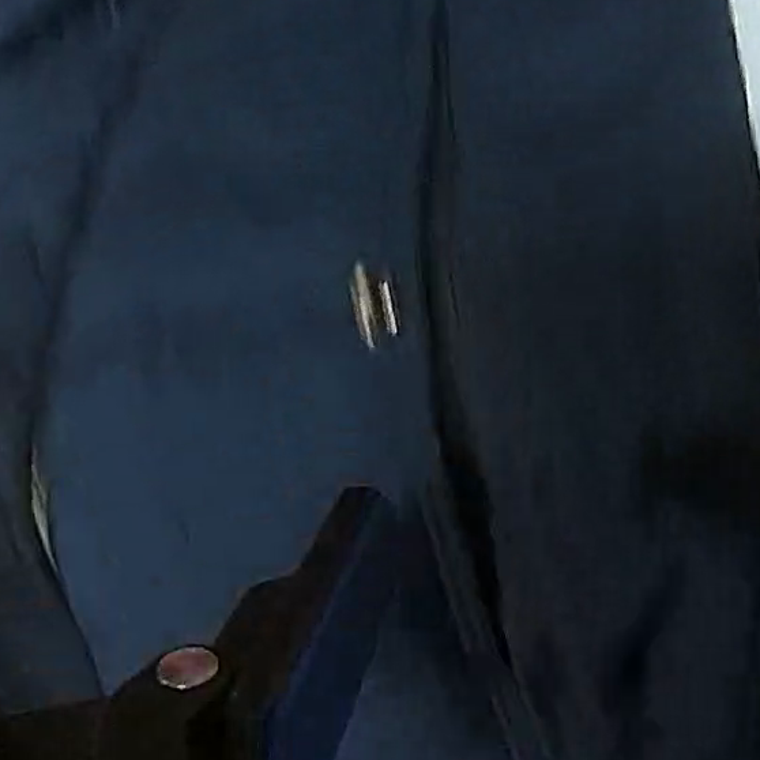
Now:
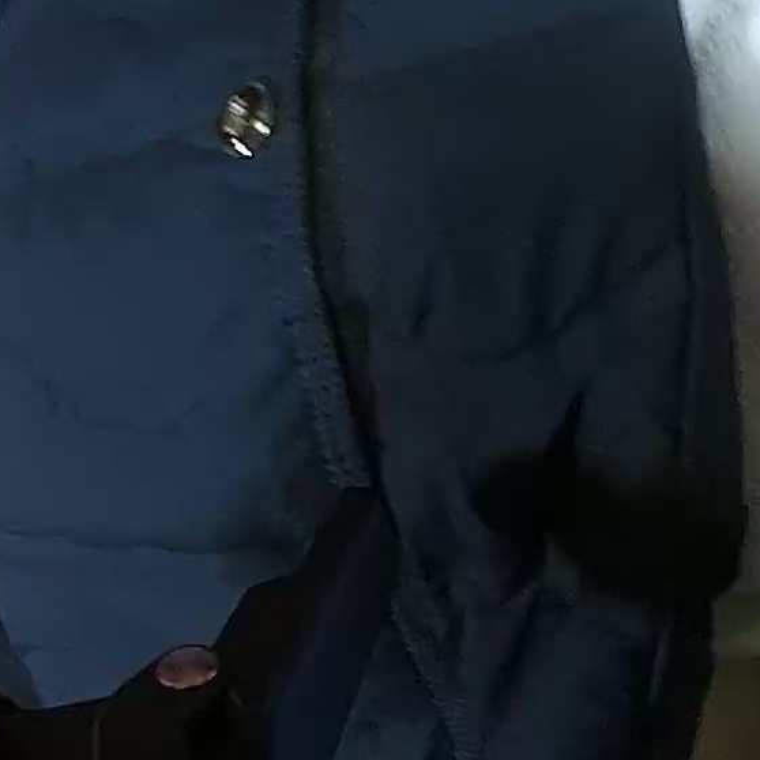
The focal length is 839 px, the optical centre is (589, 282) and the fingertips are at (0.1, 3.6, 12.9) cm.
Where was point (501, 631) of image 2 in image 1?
[601, 754]
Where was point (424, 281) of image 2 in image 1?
[543, 462]
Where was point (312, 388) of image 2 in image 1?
[438, 549]
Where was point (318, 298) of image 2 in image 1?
[445, 477]
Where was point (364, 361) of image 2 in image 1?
[487, 531]
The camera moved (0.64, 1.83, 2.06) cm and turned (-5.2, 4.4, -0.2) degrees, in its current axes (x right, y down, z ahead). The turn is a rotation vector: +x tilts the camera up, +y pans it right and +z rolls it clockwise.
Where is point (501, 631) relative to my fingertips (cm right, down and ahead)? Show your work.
Same point in image 1: (601, 754)
Lens distortion: too large to triangulate
Estimated depth ≈ 13.0 cm
Right of the camera ≈ -1.5 cm
Down from the camera ≈ 5.8 cm
Offset = (right, down, depth) - fingertips = (-1.5, 5.8, 13.0) - (0.1, 3.6, 12.9) = (-1.6, 2.2, 0.1) cm
Would closing now pinch that exact spot? no
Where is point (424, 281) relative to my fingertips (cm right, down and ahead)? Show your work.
Same point in image 1: (543, 462)
Lens distortion: small
Without the rotation = (543, 462) rotated by (5.2, -4.4, 0.2) degrees = (479, 384)
Shift in y = 384 - 281 = 103 px
Pixels from centre = 384 - 282 = 102 px
Depth = (focal length · move down - pixels from centre · move ahead) / shift = (839 · 1.83 - 102 · 2.06) / 103 = (1535.37 - 210.12) / 103 = 1325.25 / 103 = 12.9 cm
Right of the camera = (x - centre x) · depth / focal length = (424 - 589) · 12.9 / 839 = -2.5 cm
Down from the camera = (y - centre y) · depth / focal length = (281 - 282) · 12.9 / 839 = 0.0 cm
Offset = (right, down, depth) - fingertips = (-2.5, 0.0, 12.9) - (0.1, 3.6, 12.9) = (-2.6, -3.6, 0.0) cm
Would closing now pinch that exact spot? no
